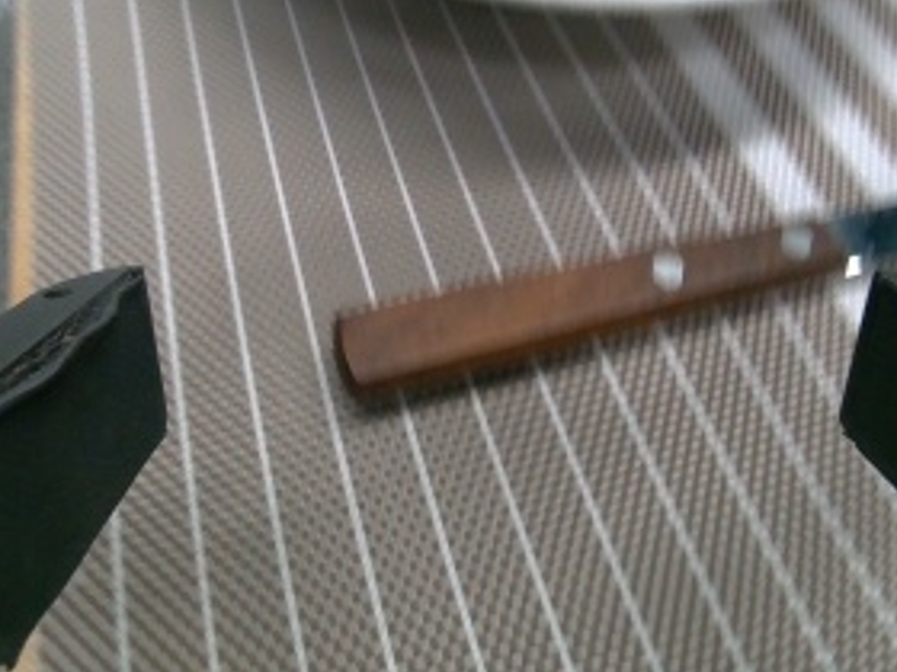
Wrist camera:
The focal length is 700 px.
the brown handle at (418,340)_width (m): 0.014
